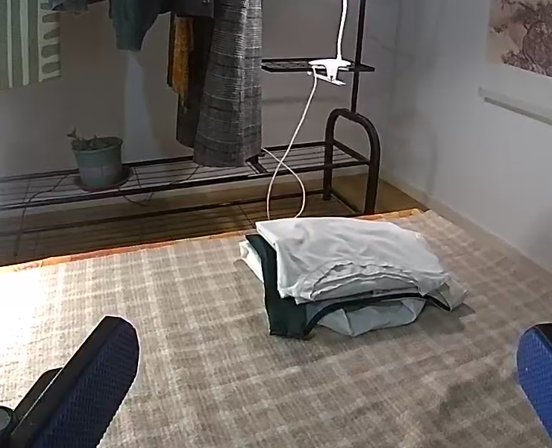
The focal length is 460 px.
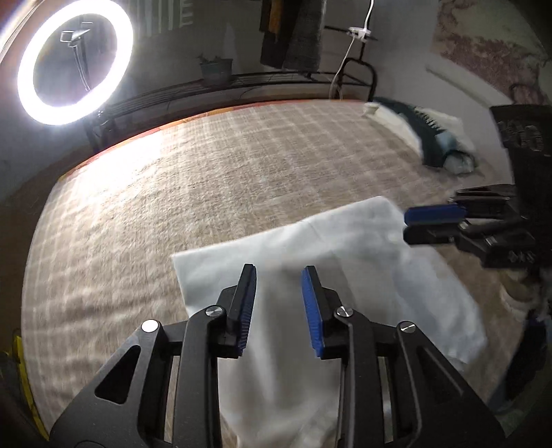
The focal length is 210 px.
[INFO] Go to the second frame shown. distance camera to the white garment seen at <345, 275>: 7 in
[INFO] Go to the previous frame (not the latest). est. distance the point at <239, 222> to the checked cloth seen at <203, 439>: 44 in
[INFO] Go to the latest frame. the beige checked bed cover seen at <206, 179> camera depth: 10 in
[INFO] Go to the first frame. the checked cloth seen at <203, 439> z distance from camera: 16 in
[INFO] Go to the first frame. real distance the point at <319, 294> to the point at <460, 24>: 47 in
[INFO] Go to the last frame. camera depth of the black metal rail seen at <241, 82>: 32 in
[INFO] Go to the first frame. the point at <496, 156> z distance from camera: 52 in
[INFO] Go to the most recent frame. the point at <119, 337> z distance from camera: 5 in
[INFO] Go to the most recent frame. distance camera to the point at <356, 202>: 9 in
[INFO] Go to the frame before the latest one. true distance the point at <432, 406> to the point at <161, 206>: 51 in
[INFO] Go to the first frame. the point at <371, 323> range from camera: 22 in
